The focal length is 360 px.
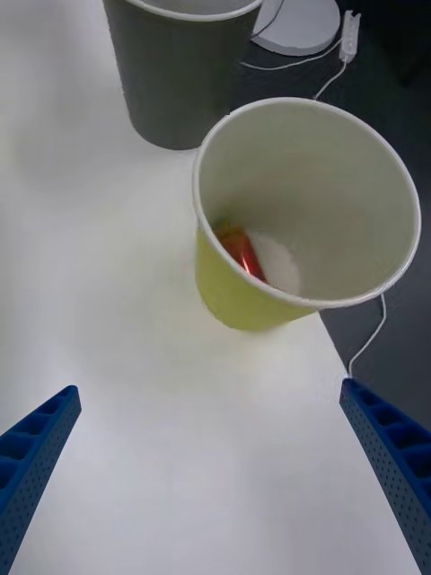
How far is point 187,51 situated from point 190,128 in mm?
142

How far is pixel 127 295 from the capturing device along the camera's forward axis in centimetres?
49.1

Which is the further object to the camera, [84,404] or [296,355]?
[296,355]

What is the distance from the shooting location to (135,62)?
0.43 metres

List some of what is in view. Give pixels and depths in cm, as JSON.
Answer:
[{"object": "can", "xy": [241, 252], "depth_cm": 48.9}]

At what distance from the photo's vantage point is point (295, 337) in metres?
0.51

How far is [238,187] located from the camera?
43.0 cm

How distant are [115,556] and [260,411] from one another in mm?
236

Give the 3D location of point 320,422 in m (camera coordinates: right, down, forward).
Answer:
(0.147, 0.180, 0.479)

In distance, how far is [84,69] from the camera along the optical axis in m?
0.60

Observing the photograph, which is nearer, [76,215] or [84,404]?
[84,404]

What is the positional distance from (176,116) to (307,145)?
0.22 m

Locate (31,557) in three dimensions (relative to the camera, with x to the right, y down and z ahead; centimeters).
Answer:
(-19.5, 29.0, 37.9)

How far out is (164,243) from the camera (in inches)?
20.59

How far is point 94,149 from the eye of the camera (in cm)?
55.7

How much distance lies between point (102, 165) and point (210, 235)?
0.35m

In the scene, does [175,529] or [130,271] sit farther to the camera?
[130,271]

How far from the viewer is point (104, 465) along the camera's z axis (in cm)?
42.0
